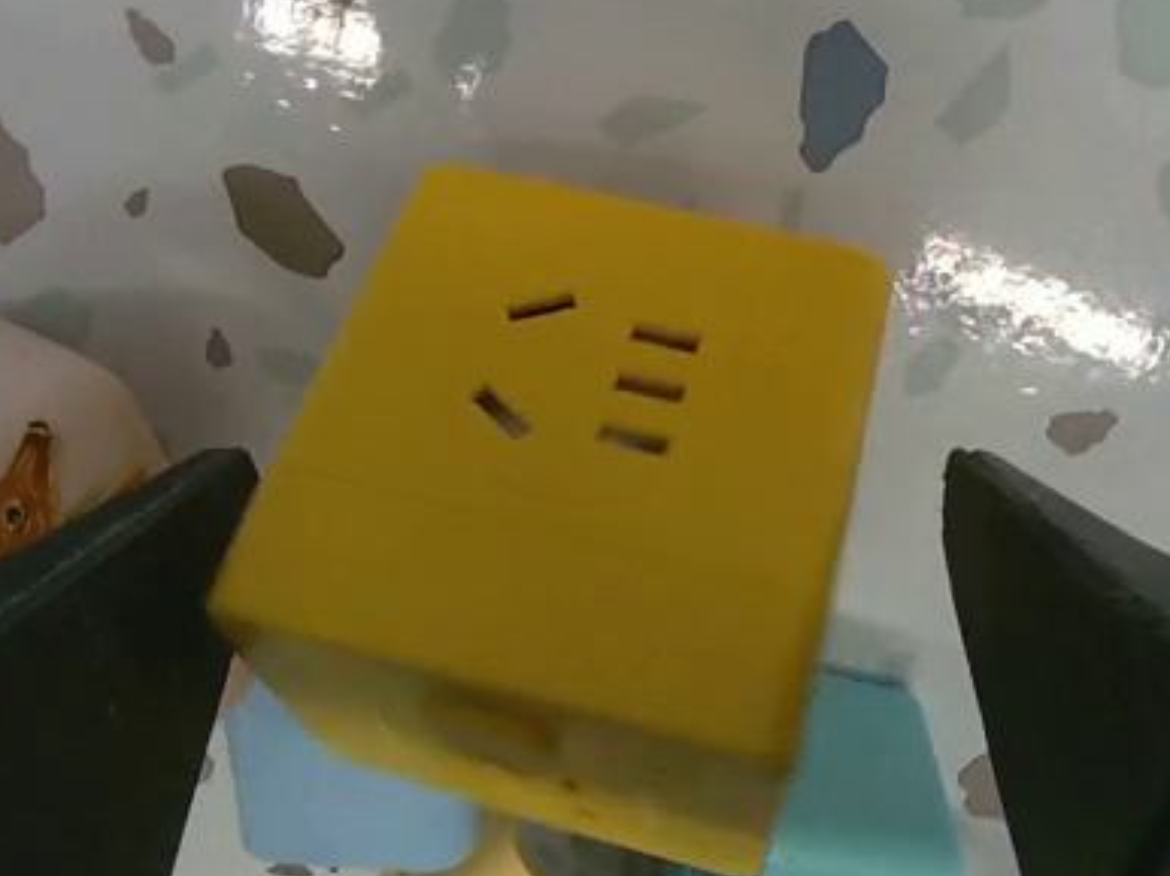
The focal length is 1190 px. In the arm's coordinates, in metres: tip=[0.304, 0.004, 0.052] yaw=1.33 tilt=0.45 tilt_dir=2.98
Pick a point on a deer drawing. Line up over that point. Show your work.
Deer drawing: pixel (19, 510)
Where the gripper would land: (596, 474)
Offset right in the image ≈ -0.073 m
Offset up in the image ≈ -0.005 m
Image right, in the arm's axes = (cos(yaw), sin(yaw)) = (cos(1.33), sin(1.33)) = (0.238, 0.971)
Image up, in the arm's axes = (-sin(yaw), cos(yaw)) = (-0.971, 0.238)
Move = offset right × image right + offset up × image up = -0.073 × (0.238, 0.971) + (-0.005) × (-0.971, 0.238) = (-0.013, -0.072) m
Target = tip + move = (0.304, 0.004) + (-0.013, -0.072) = (0.291, -0.068) m
Distance to move = √((-0.013)² + (-0.072)²) = 0.073 m
Lined up to begin with (within 0.02 m)? 0.073 ≥ 0.02, so no
